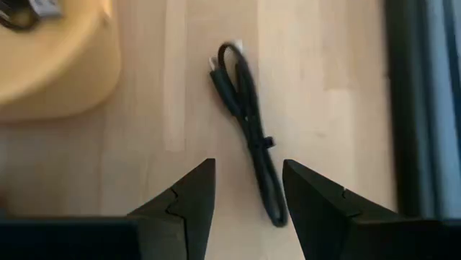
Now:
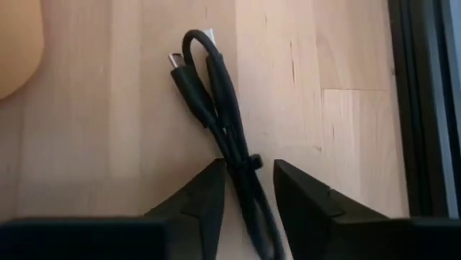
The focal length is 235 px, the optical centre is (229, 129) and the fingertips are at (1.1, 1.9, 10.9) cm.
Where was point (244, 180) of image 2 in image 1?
[260, 156]
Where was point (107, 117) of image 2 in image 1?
[162, 109]
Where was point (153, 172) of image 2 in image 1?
[193, 149]
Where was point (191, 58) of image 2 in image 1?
[224, 63]
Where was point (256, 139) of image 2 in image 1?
[271, 128]
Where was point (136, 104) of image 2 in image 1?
[183, 99]
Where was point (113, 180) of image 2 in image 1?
[165, 154]
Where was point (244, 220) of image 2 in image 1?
[259, 189]
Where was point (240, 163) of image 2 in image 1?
[258, 142]
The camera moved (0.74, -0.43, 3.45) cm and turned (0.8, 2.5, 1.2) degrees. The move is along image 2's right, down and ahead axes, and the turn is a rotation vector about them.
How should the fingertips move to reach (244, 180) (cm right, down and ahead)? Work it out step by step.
Match in image 1: (260, 156)
Lens distortion: small
Without the rotation = (260, 156) rotated by (-0.8, -2.5, -1.2) degrees = (250, 159)
Shift in y = 159 - 180 = -21 px
Pixels from centre = 159 - 129 = 30 px
Depth = (focal length · move down - pixels from centre · move ahead) / shift = (235 · (-0.43) - 30 · 3.45) / (-21) = (-101.05 - 103.5) / (-21) = -204.55 / (-21) = 9.7 cm
Right of the camera = (x - centre x) · depth / focal length = (244 - 229) · 9.7 / 235 = 0.6 cm
Down from the camera = (y - centre y) · depth / focal length = (180 - 129) · 9.7 / 235 = 2.1 cm
From the fingertips = (right, down, depth) - fingertips = (0.6, 2.1, 9.7) - (1.1, 1.9, 10.9) = (-0.5, 0.2, -1.2) cm
Between the fingers? yes
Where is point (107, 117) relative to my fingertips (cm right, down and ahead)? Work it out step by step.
Match in image 1: (162, 109)
Lens distortion: small
Without the rotation = (162, 109) rotated by (-0.8, -2.5, -1.2) degrees = (150, 114)
Shift in x = 150 - 107 = 43 px
Pixels from centre = 150 - 229 = -79 px
Depth = (focal length · move right - pixels from centre · move ahead) / shift = (235 · 0.74 - (-79) · 3.45) / 43 = (173.9 - (-272.55)) / 43 = 446.45 / 43 = 10.4 cm
Right of the camera = (x - centre x) · depth / focal length = (107 - 229) · 10.4 / 235 = -5.4 cm
Down from the camera = (y - centre y) · depth / focal length = (117 - 129) · 10.4 / 235 = -0.5 cm
From the fingertips = (right, down, depth) - fingertips = (-5.4, -0.5, 10.4) - (1.1, 1.9, 10.9) = (-6.5, -2.4, -0.5) cm
Between the fingers? no
